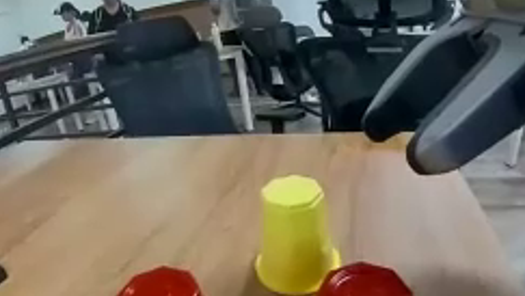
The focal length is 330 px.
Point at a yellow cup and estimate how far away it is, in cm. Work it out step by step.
Location: (297, 256)
Edges: (262, 235), (329, 235)
Size in the image = 329 − 262 = 67 px
Actual size ≈ 5.2 cm
Depth = focal length × actual size ÷ size in the image = 330 × 5.2 ÷ 67 = 25.6 cm
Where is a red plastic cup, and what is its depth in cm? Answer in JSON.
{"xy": [158, 294], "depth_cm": 15.9}
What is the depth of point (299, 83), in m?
2.66
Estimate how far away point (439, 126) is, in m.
0.15
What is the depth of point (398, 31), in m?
0.84
